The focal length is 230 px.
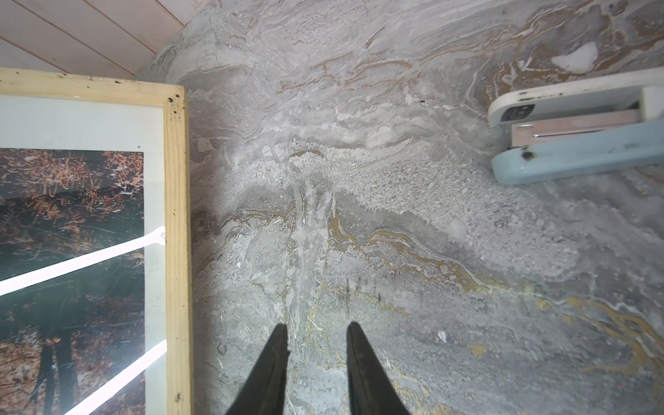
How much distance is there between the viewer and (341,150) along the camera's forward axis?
219mm

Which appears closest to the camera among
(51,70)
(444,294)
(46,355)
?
(444,294)

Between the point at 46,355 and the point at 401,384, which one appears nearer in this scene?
the point at 401,384

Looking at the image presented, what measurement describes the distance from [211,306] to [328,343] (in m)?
0.146

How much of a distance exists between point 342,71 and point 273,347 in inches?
9.08

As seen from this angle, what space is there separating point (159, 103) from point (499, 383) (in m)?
0.347

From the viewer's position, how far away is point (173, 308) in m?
0.219

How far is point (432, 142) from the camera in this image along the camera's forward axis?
18.3 cm

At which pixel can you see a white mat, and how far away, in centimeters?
(154, 180), 22.9 centimeters

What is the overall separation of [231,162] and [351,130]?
0.501ft

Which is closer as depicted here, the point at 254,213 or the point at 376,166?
the point at 376,166

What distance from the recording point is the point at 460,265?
16.4cm

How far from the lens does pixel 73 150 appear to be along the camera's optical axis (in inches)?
8.46

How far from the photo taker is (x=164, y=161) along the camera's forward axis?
0.752 feet

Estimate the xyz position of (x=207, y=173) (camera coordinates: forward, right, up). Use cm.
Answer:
(30.0, -14.0, 3.6)

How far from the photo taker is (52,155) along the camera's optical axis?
0.210 meters

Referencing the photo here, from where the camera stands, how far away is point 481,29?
179mm

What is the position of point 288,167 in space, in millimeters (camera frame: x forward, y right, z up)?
(243, -29, 35)
